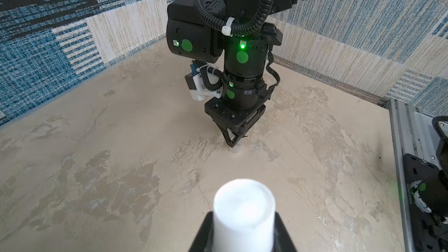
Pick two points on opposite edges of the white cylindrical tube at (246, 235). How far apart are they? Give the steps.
Real size ≈ 2.2 cm
Endpoints: (213, 234), (273, 236)
Apparent size = √((273 - 213)² + (236 - 234)²) = 60 px
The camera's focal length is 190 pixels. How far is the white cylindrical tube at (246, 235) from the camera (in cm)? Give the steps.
Distance from the camera = focal length · real size / apparent size = 190 · 2.2 / 60 = 7.0 cm
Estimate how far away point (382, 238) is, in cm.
32.0
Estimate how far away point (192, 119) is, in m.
0.42
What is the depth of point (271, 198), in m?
0.07
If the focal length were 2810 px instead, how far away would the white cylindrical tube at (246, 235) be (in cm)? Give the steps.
Distance from the camera = focal length · real size / apparent size = 2810 · 2.2 / 60 = 103.0 cm
